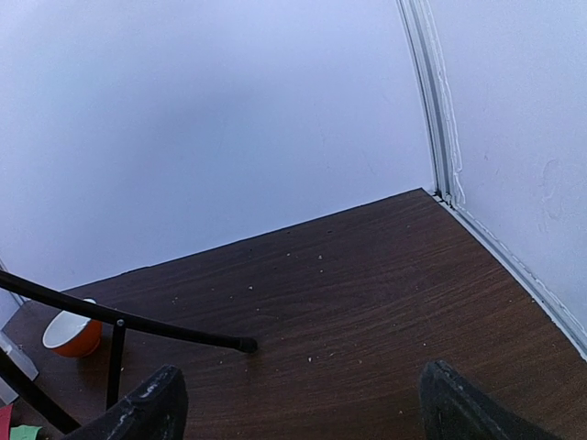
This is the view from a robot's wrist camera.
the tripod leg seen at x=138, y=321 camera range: 0.235 m.
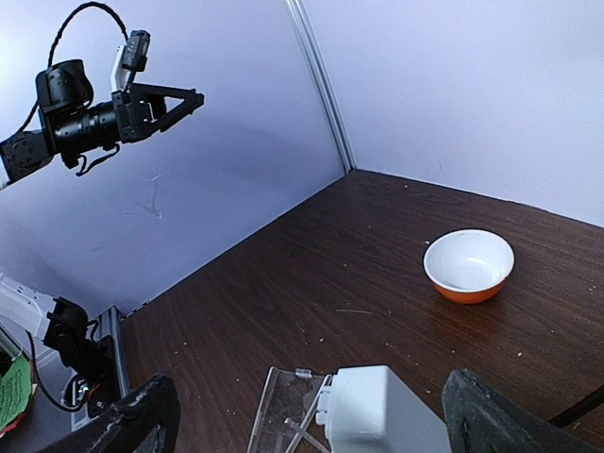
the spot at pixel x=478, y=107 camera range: 0.486 m.
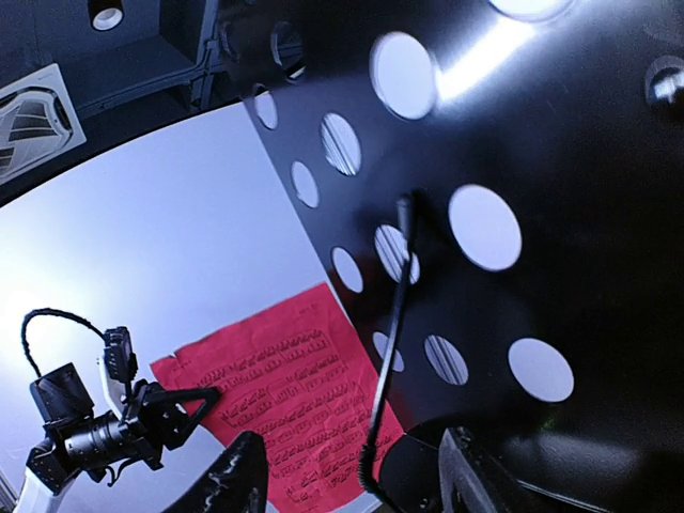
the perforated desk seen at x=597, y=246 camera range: 0.059 m.
